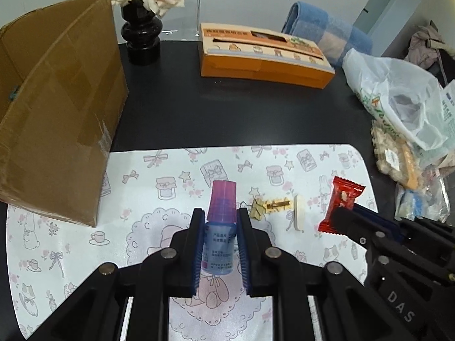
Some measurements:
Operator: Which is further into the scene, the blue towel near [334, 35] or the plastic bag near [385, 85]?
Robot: The blue towel.
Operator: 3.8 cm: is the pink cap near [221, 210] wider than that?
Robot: No.
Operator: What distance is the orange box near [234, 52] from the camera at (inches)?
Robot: 14.6 in.
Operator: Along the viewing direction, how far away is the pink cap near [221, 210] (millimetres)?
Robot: 125 mm.
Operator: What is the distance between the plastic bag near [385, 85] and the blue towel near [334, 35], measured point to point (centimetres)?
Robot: 27.1 cm.
